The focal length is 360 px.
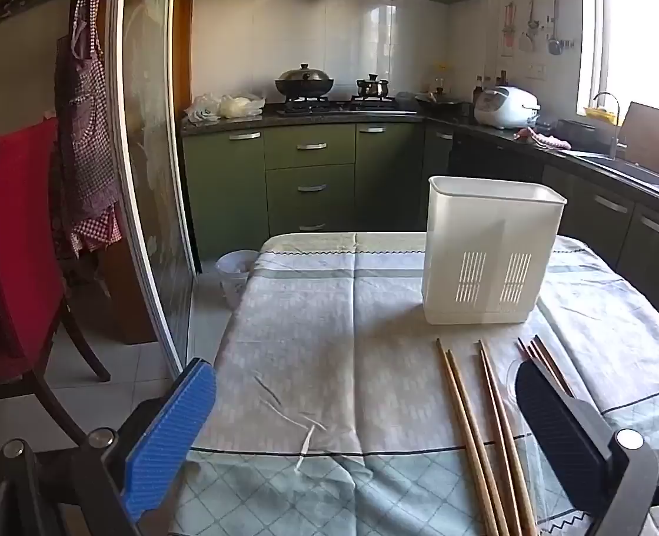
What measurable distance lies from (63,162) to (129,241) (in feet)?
1.423

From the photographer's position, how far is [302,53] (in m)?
1.972

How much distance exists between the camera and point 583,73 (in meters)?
1.268

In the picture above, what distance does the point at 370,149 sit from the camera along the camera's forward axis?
5.998 ft

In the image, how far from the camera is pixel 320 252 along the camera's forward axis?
56.7 centimetres

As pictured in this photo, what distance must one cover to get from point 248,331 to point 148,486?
0.337 m

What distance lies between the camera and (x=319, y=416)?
0.297m

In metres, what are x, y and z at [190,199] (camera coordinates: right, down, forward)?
(-0.707, -0.340, 1.714)

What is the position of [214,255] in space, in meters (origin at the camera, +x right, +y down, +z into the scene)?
(-0.627, -0.067, 1.905)

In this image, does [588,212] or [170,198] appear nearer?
[588,212]

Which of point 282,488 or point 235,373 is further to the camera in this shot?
point 235,373

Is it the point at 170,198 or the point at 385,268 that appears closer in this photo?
the point at 385,268

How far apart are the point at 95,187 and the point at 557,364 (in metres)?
1.234

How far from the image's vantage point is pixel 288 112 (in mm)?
1776

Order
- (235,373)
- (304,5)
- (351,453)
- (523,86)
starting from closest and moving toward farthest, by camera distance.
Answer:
(351,453)
(235,373)
(523,86)
(304,5)

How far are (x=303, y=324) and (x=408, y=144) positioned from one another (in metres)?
1.681

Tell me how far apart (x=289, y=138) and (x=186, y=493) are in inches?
66.39

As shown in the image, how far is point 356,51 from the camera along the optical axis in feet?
6.692

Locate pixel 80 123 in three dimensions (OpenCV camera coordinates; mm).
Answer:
(-759, -419, 833)

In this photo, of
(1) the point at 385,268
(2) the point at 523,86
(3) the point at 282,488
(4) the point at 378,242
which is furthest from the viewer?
(2) the point at 523,86

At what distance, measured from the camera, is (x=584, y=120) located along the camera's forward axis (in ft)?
4.400

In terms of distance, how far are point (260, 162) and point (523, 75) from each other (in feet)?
5.073

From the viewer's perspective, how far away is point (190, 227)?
1793mm
